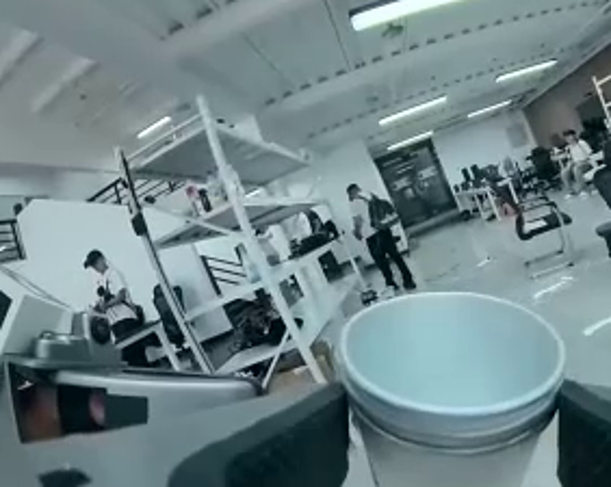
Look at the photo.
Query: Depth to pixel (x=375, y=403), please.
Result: Around 0.08 m
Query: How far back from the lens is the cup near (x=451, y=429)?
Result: Around 0.07 m
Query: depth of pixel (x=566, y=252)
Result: Around 2.35 m
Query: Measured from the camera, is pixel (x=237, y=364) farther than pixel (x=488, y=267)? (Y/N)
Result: N
